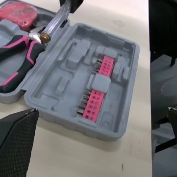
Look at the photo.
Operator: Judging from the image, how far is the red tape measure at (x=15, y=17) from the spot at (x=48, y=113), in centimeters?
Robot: 19.0
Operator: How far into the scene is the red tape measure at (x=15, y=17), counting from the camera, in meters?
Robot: 0.309
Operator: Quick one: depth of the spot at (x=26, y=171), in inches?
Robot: 3.3
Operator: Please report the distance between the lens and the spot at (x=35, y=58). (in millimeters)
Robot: 261
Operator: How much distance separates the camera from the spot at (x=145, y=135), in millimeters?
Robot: 229
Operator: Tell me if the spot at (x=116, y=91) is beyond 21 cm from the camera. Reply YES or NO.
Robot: YES.
